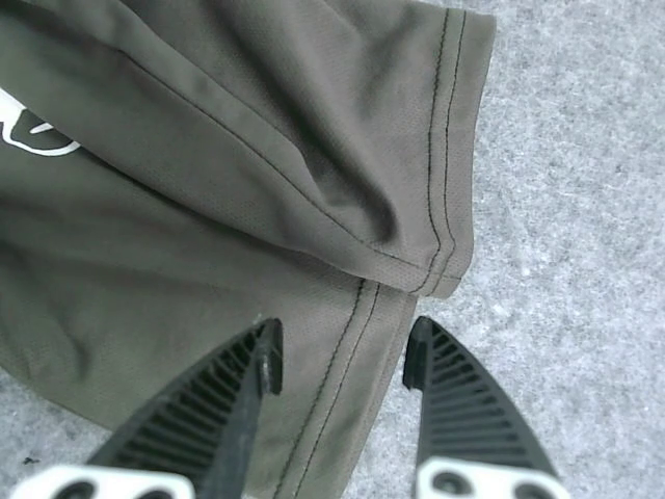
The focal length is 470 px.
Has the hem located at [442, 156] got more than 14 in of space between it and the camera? No
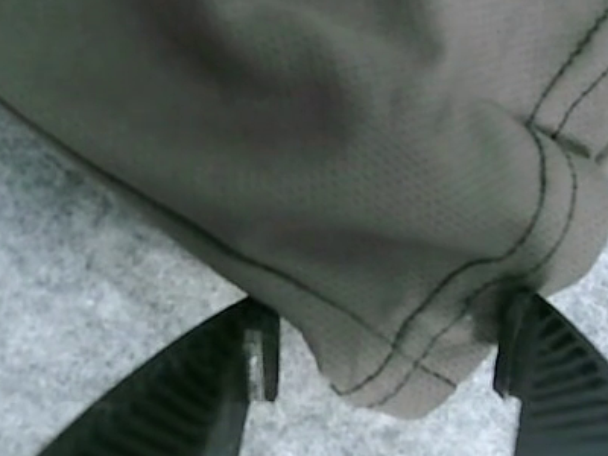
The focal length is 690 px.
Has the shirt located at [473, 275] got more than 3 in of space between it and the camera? Yes
